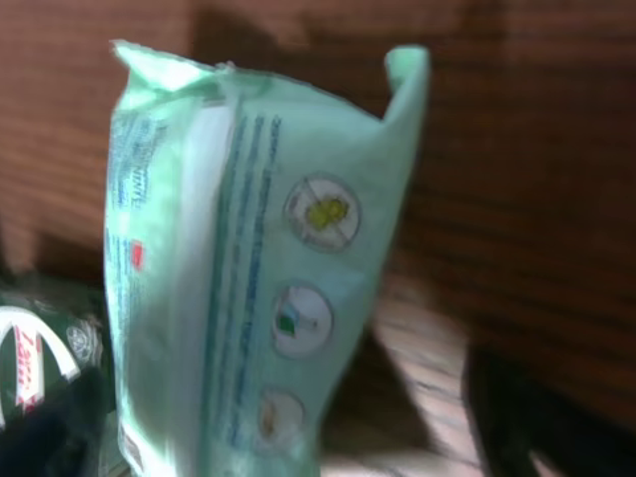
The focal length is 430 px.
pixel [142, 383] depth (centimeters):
9
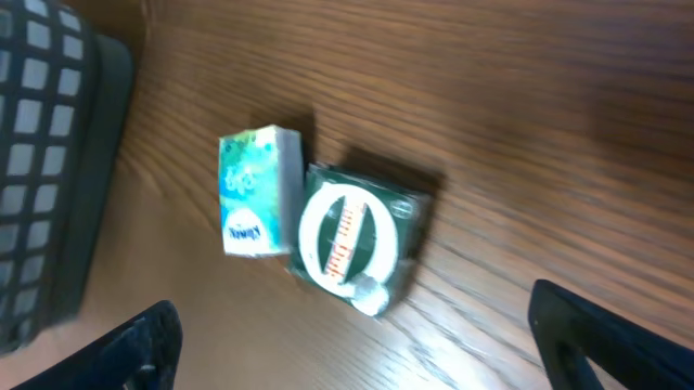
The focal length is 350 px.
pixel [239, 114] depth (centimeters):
26
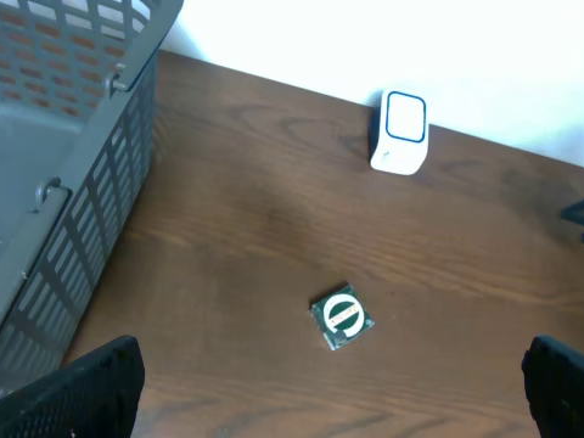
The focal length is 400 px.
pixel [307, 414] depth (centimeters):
47
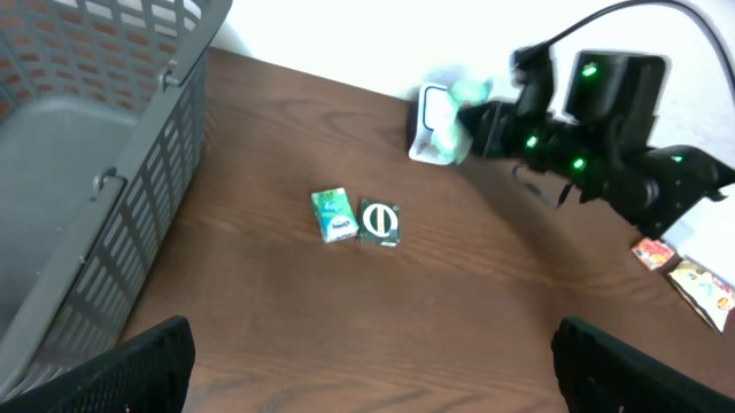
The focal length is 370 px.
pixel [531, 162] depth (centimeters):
40
